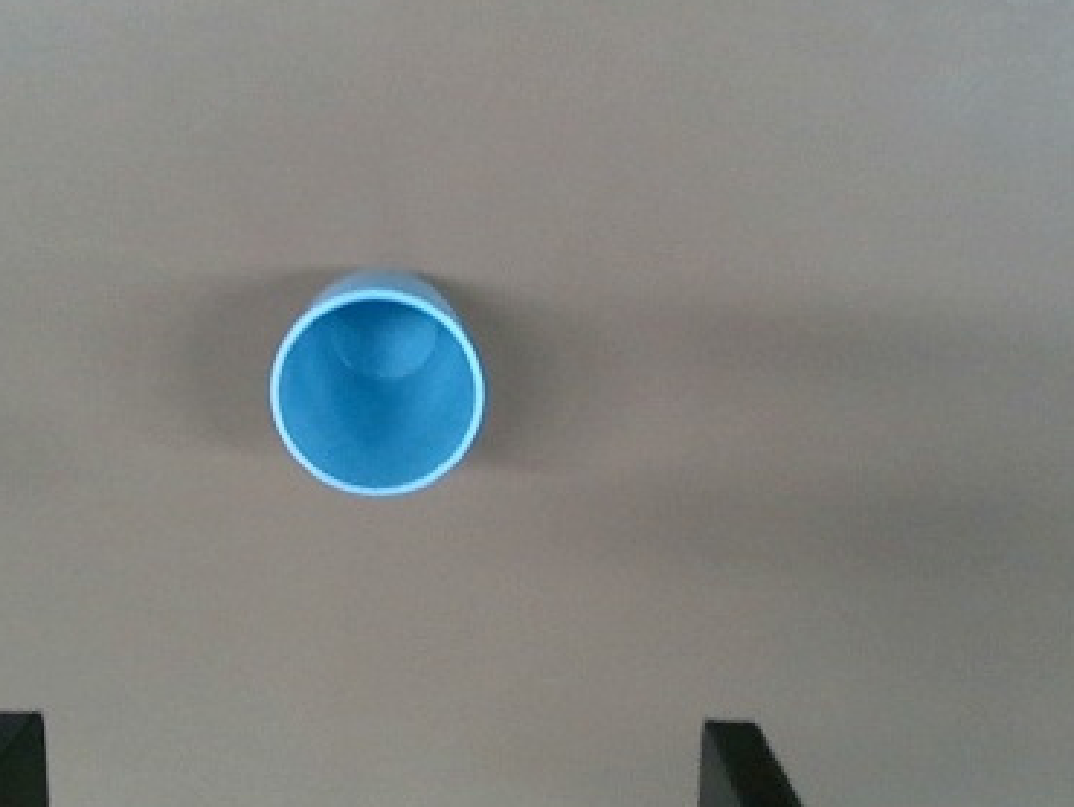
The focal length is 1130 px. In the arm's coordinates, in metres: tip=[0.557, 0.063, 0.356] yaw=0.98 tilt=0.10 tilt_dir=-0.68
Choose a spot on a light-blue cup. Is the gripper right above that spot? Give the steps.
Light-blue cup: pixel (375, 375)
Going straight down, the gripper lands at: (431, 302)
Error right in the picture ≈ -0.026 m
Error up in the picture ≈ -0.034 m
Picture right, in the arm's axes = (cos(yaw), sin(yaw)) = (cos(0.98), sin(0.98)) = (0.557, 0.830)
Picture up, in the arm's axes = (-sin(yaw), cos(yaw)) = (-0.830, 0.557)
Move = error right · picture right + error up · picture up = -0.026 · (0.557, 0.830) + (-0.034) · (-0.830, 0.557) = (0.014, -0.041) m
New position = tip + move = (0.557, 0.063) + (0.014, -0.041) = (0.571, 0.022) m
Distance to move = √(0.014² + (-0.041)²) = 0.043 m
Lined up (within 0.02 m)? 0.043 ≥ 0.02, so no
